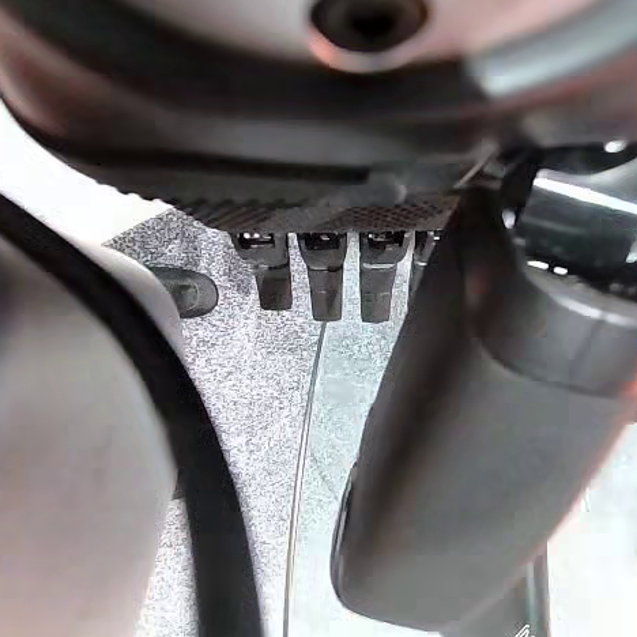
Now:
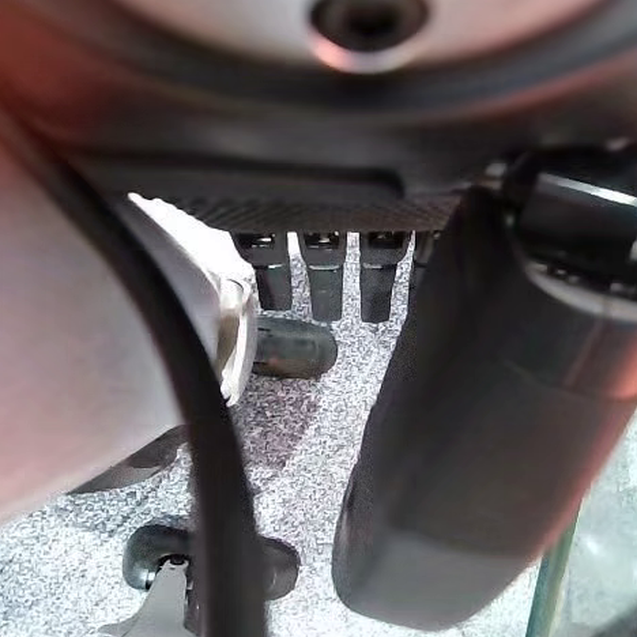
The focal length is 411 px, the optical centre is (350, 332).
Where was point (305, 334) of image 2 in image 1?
[192, 281]
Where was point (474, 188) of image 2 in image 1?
on the gripper
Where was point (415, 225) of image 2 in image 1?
on the gripper
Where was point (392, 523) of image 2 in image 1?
on the gripper
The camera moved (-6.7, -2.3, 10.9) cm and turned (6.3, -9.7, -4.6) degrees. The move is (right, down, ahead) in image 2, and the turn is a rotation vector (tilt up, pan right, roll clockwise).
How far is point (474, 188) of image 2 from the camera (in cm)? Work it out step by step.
Match in image 1: it moves with the camera, so can't triangulate
Estimated depth ≈ 6.3 cm
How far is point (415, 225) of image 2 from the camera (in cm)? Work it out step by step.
Match in image 1: it moves with the camera, so can't triangulate
Estimated depth ≈ 8.2 cm
